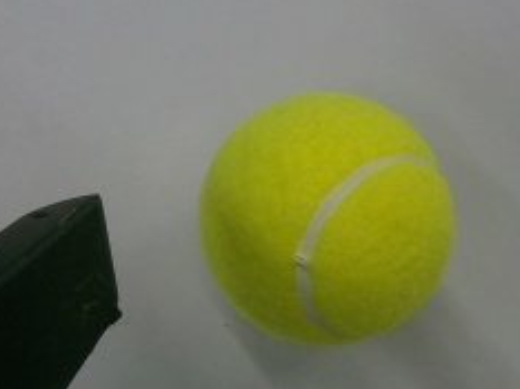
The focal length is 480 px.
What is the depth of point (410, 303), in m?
0.11
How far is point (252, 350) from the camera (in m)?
0.16
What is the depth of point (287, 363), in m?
0.15
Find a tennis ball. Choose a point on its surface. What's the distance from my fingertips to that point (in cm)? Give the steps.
Where the fingertips would meet: pixel (352, 257), depth ≈ 11.2 cm
Tennis ball: pixel (327, 203), depth ≈ 10.0 cm
Ahead = object depth - fingertip depth = 10.0 - 11.2 = -1.2 cm
Right of the fingertips ≈ -0.6 cm
Down from the fingertips ≈ -1.2 cm
Total distance = √(ahead² + right² + down²) = √((-1.2)² + (-0.6)² + (-1.2)²) = 1.8 cm
